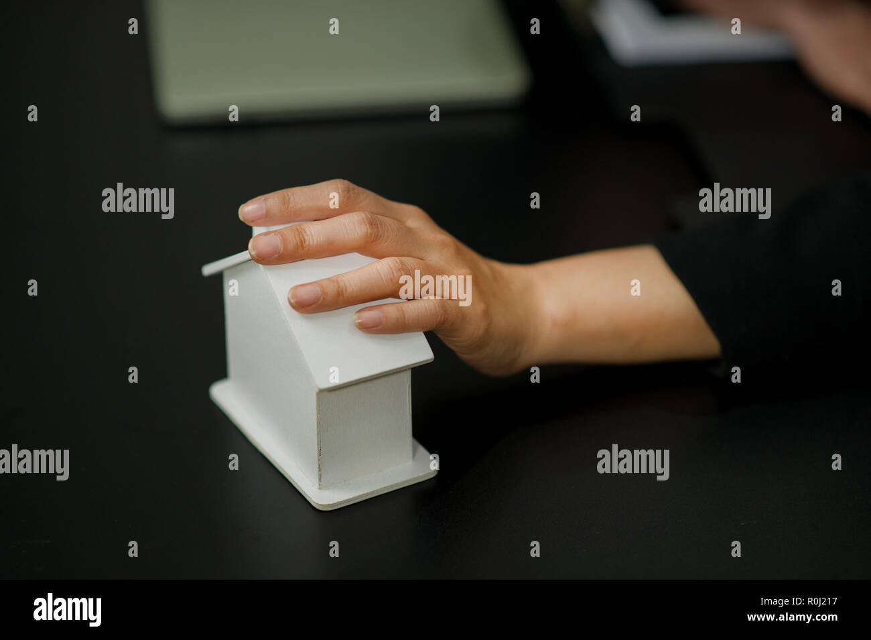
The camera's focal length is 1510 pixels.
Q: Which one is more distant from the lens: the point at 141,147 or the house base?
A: The point at 141,147 lies farther out.
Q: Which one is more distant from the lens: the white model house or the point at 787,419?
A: The point at 787,419 lies farther out.
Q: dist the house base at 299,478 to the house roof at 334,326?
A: ~7.1 centimetres
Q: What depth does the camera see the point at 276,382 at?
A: Roughly 65.2 centimetres from the viewpoint.
